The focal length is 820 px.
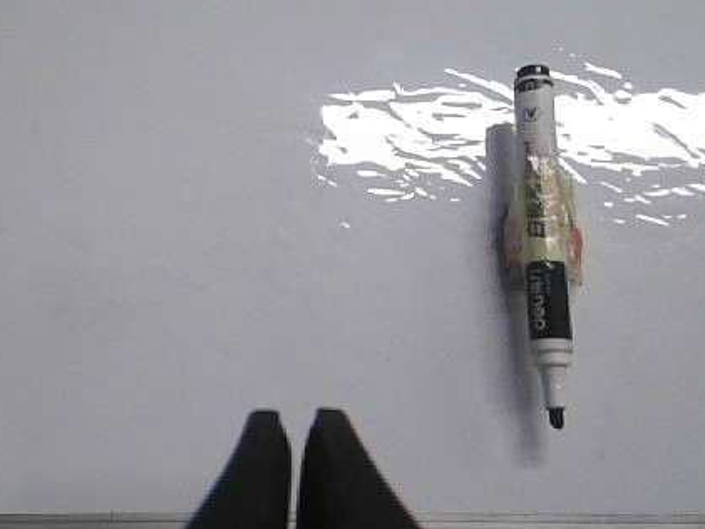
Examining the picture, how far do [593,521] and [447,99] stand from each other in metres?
0.170

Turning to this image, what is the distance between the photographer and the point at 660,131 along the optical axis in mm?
352

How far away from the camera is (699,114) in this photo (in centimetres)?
35.6

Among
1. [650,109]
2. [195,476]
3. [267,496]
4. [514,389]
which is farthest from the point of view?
[650,109]

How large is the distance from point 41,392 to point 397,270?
0.452ft

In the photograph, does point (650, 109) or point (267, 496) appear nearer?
point (267, 496)

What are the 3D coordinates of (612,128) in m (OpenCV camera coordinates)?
(0.107, -0.057, 0.350)

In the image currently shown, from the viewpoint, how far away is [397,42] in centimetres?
35.2

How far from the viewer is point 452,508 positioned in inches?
11.58

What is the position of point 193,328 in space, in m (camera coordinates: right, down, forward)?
(-0.059, 0.024, 0.302)

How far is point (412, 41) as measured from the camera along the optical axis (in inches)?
13.88

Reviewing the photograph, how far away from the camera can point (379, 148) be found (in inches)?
13.16

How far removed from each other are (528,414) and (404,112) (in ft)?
0.422

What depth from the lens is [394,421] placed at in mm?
300

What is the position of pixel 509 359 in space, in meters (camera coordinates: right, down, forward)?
(0.058, 0.035, 0.313)

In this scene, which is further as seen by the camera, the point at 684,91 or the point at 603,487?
the point at 684,91

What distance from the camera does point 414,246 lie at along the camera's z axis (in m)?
0.323

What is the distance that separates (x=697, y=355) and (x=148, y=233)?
8.35 inches

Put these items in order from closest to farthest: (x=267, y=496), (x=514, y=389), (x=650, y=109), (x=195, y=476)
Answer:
(x=267, y=496) < (x=195, y=476) < (x=514, y=389) < (x=650, y=109)

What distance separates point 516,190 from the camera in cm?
31.6

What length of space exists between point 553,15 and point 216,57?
0.484ft

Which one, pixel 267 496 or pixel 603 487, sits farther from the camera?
pixel 603 487

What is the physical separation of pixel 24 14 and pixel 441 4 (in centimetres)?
17.8
